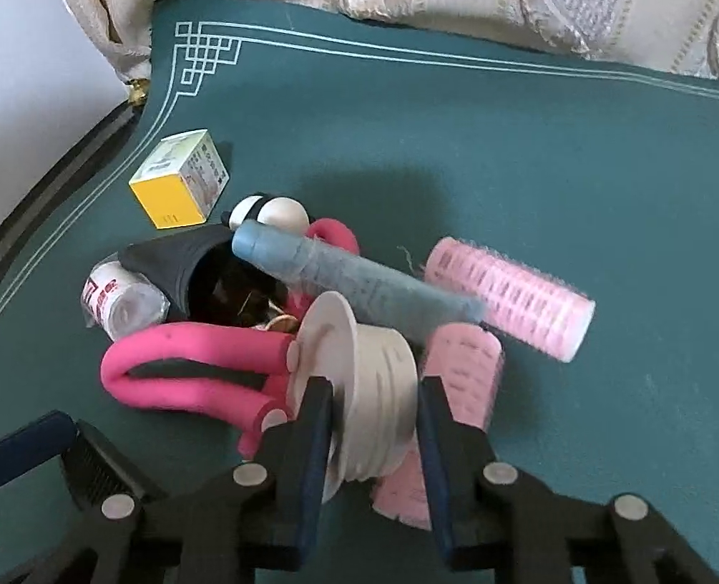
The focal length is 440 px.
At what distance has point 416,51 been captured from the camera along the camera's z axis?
1.188 ft

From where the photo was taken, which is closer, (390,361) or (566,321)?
(390,361)

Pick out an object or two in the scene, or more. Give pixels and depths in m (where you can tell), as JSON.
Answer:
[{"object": "bent pink foam curler", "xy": [196, 344], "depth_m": 0.160}, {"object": "green felt table mat", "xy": [630, 190], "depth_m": 0.210}, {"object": "pink mesh hair rollers", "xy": [506, 295]}]

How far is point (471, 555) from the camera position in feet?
0.215

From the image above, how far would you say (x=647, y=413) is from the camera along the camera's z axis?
138 mm

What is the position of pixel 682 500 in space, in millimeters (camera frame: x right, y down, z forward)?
(115, 77, 113)

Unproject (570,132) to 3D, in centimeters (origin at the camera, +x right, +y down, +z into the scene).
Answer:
(13.9, -10.5, 25.3)

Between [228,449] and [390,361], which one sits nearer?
[390,361]

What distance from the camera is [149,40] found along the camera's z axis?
14.23 inches

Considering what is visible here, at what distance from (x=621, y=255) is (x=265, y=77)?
355 millimetres

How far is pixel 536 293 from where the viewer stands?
157 millimetres

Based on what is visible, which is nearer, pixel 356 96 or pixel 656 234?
pixel 656 234

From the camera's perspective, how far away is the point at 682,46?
25.1cm

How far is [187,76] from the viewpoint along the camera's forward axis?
401 millimetres

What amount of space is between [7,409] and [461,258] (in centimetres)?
29.5

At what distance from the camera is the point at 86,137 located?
49.2 centimetres

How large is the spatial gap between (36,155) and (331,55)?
1.315ft

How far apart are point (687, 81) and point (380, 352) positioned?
372mm
